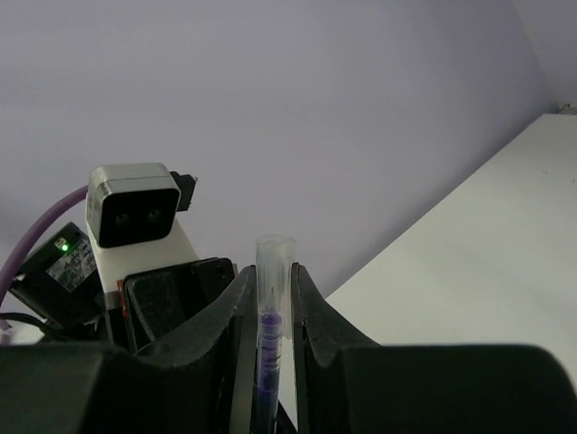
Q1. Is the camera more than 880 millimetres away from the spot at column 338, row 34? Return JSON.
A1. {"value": false}

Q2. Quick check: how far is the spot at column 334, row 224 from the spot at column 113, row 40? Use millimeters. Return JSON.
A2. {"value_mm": 462}

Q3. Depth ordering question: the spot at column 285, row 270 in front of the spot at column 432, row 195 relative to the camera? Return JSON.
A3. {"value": true}

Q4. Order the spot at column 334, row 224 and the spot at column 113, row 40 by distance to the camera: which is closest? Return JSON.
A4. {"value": "spot at column 113, row 40"}

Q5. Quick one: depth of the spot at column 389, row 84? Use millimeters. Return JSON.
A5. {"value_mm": 659}

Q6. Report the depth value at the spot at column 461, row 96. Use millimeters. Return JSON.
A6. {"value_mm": 687}

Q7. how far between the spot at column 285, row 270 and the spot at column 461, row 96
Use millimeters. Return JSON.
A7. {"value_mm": 664}

